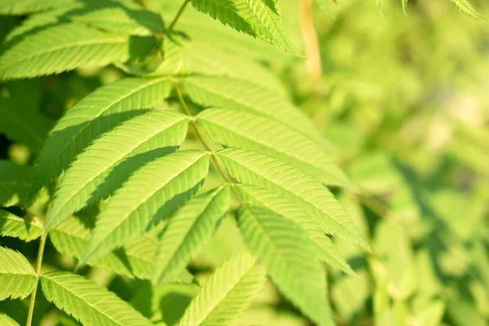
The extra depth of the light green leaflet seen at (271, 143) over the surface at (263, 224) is 2.2 inches.
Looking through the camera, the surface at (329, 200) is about 10.6 inches away.
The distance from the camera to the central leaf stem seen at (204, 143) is 11.3 inches.
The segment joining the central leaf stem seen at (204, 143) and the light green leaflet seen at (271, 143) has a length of 1.3 inches.
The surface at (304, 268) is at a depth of 9.2 inches.
